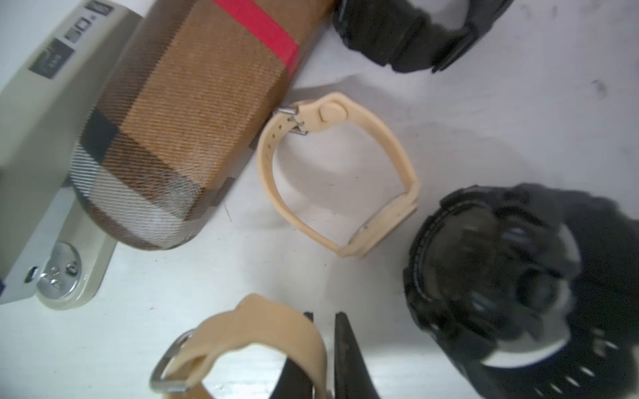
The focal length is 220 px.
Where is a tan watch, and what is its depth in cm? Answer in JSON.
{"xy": [309, 115], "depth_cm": 10.3}
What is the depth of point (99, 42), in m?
0.095
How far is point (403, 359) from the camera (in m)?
0.105
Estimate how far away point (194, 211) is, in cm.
9.8
